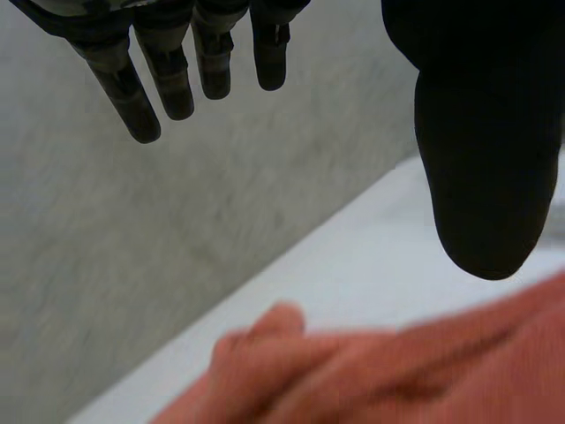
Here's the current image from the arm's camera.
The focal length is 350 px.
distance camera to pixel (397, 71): 100.3 centimeters
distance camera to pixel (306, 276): 60.0 centimeters
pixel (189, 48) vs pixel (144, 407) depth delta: 22.4 centimeters
